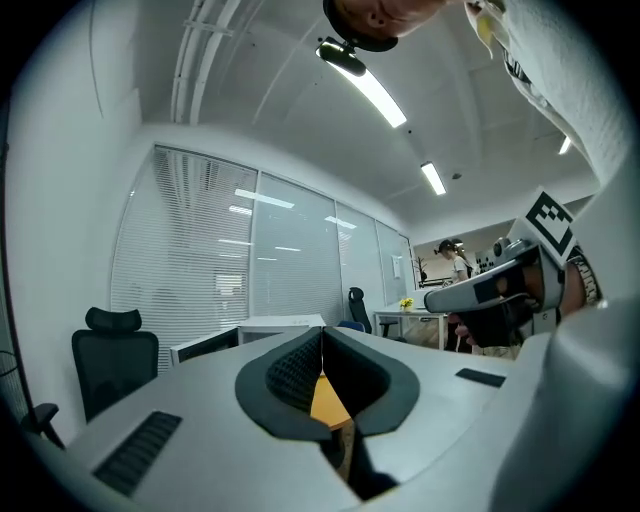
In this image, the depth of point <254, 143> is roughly 1.52 metres.
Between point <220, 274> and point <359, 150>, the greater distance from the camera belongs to point <359, 150>.
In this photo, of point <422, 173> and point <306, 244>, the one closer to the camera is point <306, 244>.
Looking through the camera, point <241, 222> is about 1.31 metres away.
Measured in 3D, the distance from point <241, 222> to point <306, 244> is 0.74 metres.
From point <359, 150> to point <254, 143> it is 1.98 metres.
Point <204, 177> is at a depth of 1.13 metres.
